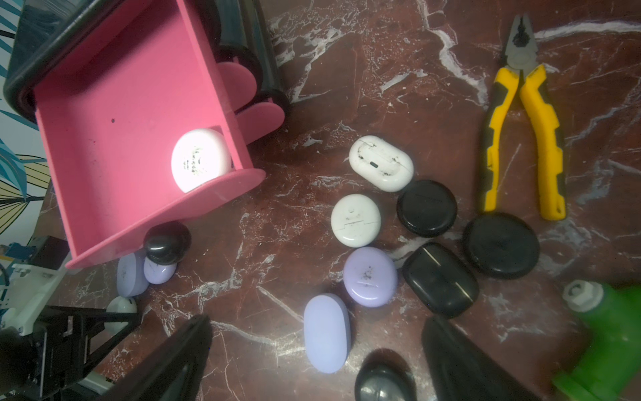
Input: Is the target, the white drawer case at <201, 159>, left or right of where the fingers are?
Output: Left.
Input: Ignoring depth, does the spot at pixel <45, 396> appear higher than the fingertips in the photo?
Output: No.
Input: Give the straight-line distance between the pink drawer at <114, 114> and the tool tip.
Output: Roughly 25.2 cm.
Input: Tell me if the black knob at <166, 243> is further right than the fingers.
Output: No.
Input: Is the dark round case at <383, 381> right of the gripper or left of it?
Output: Right.
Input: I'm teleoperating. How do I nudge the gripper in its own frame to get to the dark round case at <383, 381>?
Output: 5.5 cm right, 12.0 cm down and 4.0 cm forward.
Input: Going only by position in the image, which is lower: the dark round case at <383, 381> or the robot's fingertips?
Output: The dark round case at <383, 381>.
